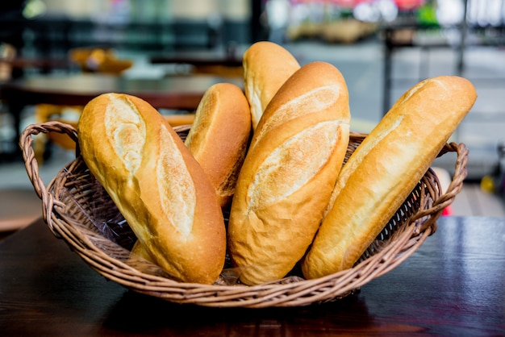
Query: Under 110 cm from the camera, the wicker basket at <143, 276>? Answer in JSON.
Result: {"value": true}
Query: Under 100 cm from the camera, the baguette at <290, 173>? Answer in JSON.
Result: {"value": true}
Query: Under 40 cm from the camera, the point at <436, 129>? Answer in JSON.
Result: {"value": false}
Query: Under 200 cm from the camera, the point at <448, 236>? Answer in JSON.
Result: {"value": true}
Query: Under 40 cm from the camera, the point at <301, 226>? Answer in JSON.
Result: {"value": false}
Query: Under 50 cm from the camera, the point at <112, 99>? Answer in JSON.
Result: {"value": false}
